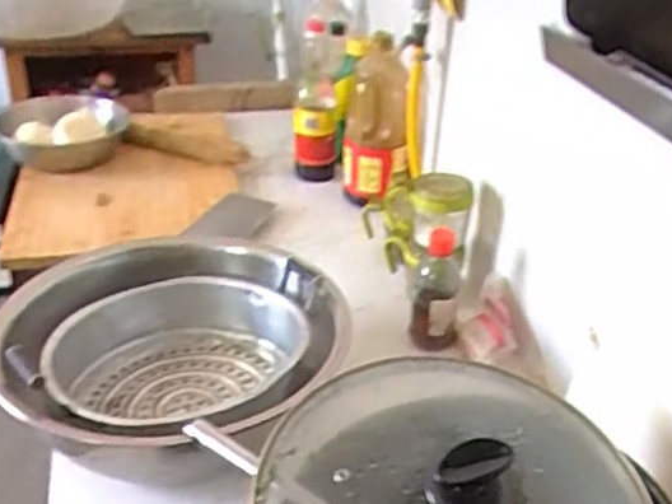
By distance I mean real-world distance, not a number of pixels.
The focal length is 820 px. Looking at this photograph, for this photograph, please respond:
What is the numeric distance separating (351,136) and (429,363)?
0.738m

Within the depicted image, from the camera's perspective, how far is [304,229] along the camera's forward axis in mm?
1458

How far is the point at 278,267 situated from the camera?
104.0 cm

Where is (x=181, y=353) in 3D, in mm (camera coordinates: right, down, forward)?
(-193, 127, 1043)

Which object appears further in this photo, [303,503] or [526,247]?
[526,247]

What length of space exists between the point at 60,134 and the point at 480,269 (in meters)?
0.841

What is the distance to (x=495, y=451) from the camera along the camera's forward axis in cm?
59.1

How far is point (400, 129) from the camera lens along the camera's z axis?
4.794 feet

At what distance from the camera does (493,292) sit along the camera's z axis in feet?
3.572

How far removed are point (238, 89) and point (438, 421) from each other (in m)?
1.311

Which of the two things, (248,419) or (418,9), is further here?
(418,9)

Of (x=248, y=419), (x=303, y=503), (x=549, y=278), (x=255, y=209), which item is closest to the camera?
(x=303, y=503)

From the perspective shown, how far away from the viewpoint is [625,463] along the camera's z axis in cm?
66.8

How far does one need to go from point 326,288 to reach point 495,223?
27.7 centimetres

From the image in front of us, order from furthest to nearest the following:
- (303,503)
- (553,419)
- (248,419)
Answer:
(248,419) → (553,419) → (303,503)

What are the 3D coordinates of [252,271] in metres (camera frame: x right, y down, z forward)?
(-0.106, 0.025, 1.064)

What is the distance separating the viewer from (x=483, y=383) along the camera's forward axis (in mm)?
728

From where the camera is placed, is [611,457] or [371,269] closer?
[611,457]

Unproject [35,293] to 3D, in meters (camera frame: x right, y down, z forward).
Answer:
(-0.324, 0.045, 0.908)

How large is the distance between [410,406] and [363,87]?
0.835 m

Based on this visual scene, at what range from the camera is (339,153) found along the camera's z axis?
153.5 cm

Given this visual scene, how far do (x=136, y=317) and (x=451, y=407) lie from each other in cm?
48.2

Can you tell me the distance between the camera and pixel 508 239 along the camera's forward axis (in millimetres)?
1100
